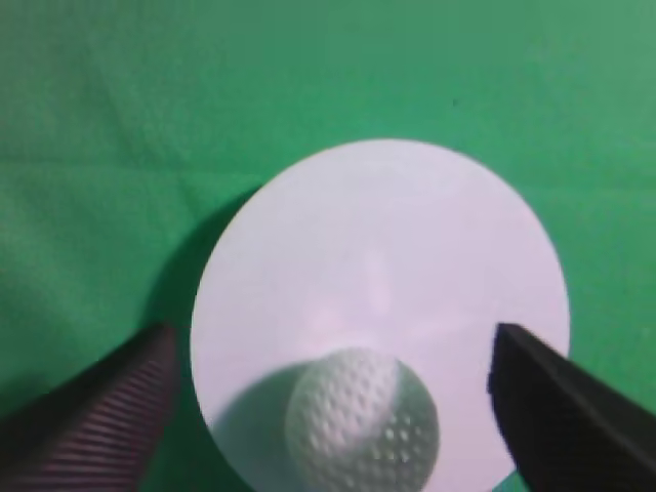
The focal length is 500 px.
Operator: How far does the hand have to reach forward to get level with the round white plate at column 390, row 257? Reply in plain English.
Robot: The forward distance from the fingertips along the approach axis to the round white plate at column 390, row 257 is 53mm.
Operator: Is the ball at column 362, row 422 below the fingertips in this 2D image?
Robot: Yep.
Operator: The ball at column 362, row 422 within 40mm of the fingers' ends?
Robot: yep
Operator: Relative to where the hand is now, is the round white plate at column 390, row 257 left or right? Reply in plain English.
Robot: Relative to the gripper, the round white plate at column 390, row 257 is on the right.
